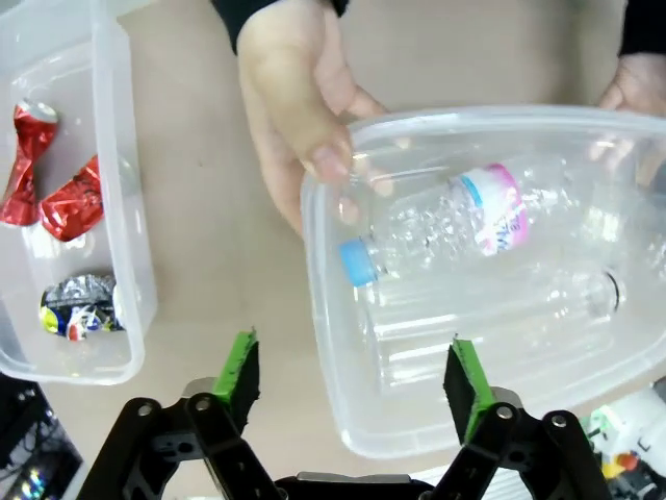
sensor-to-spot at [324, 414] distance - 40.9 cm
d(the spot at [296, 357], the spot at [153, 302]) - 15.9 cm
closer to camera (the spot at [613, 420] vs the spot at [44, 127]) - The spot at [44, 127]
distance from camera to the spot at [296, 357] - 38.5 cm
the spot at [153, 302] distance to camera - 35.3 cm
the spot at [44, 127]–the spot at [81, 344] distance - 24.8 cm
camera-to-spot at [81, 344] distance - 37.0 cm
